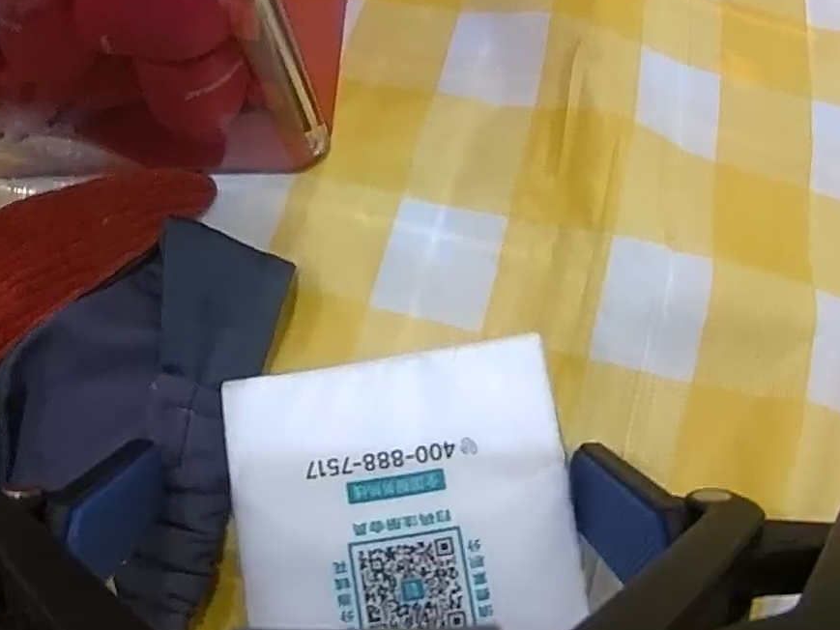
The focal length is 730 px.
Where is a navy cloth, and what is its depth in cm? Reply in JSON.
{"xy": [138, 357], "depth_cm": 16.9}
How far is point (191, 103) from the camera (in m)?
0.166
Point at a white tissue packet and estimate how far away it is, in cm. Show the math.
Location: (402, 488)
Edge pixels: (239, 539), (568, 491)
Apparent size = √((568 − 239)² + (539 − 491)²) = 332 px
True size ≈ 6.3 cm
Depth = focal length × true size ÷ apparent size = 730 × 6.3 ÷ 332 = 13.9 cm
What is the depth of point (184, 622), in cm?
14.8
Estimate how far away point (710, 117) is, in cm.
17.7
